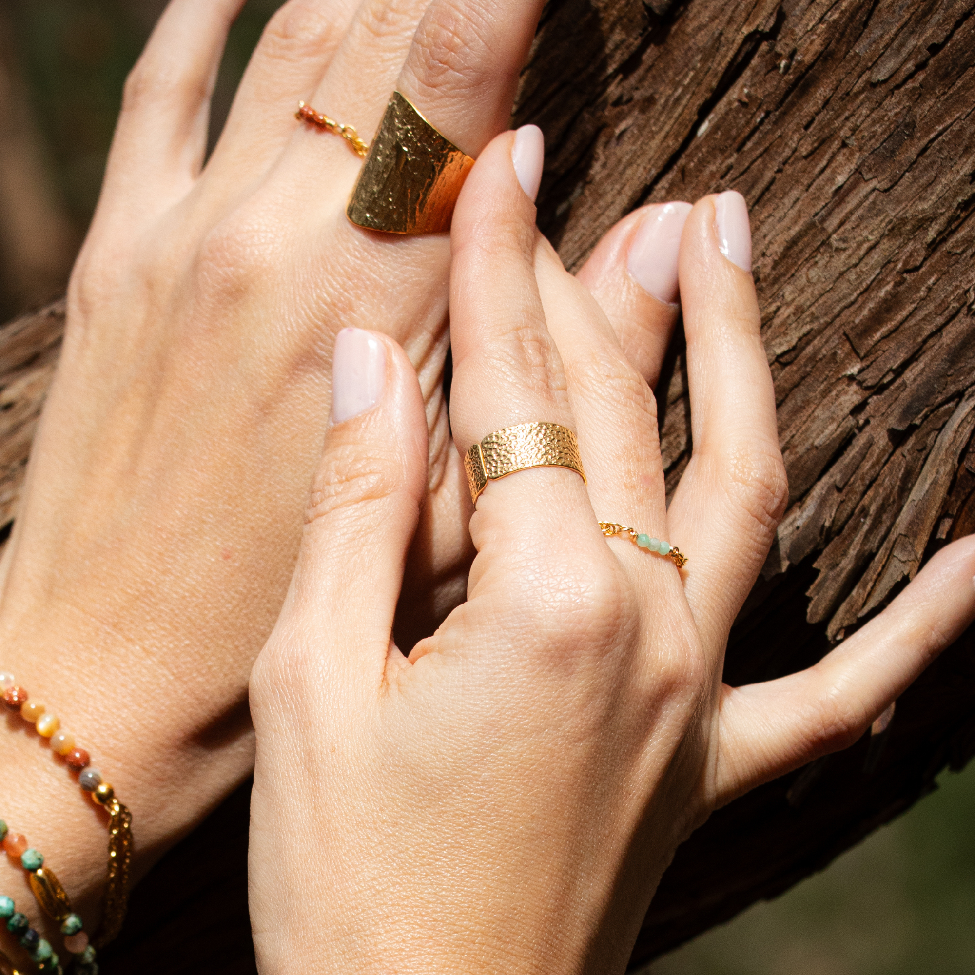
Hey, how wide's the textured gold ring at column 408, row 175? 1.9 cm.
